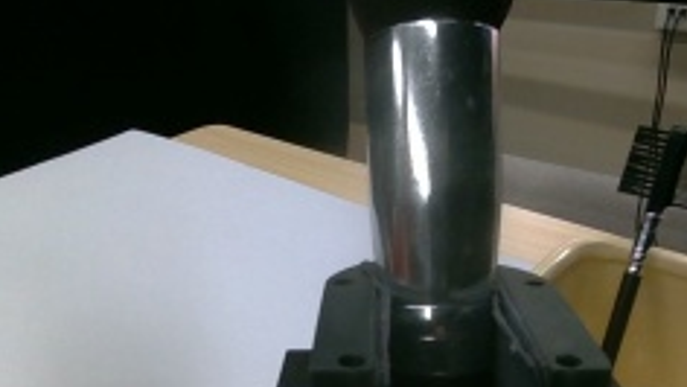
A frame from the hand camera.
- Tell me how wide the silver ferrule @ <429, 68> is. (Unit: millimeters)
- roughly 16 millimeters
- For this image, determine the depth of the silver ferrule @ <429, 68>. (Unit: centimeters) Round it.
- About 8 centimeters.
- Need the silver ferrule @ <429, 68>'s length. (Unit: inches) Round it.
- close to 2 inches
